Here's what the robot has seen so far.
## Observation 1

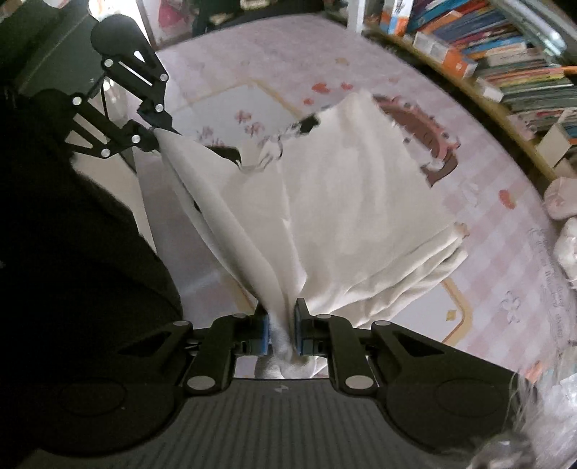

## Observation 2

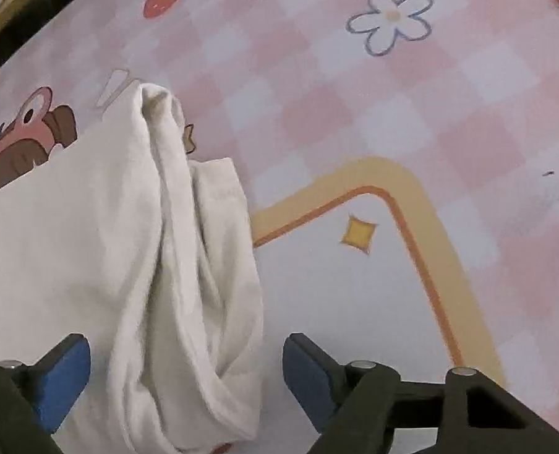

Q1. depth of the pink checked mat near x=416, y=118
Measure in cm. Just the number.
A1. 17.8

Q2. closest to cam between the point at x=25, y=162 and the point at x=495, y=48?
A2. point at x=495, y=48

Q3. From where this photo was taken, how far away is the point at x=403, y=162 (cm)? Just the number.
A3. 17.4

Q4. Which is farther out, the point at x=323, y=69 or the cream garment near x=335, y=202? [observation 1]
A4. point at x=323, y=69

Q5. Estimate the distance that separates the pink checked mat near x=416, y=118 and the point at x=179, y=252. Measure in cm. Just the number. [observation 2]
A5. 10.6

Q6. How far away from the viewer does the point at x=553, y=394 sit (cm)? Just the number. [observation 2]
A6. 12.3

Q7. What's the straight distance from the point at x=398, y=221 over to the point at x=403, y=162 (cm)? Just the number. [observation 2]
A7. 2.4

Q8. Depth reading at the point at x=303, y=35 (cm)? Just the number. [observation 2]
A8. 22.0

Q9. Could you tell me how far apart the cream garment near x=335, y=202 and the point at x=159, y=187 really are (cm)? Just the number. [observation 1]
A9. 22.2

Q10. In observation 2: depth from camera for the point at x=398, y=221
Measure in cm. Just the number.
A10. 16.7

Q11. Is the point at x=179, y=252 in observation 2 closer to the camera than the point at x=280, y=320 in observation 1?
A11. nope

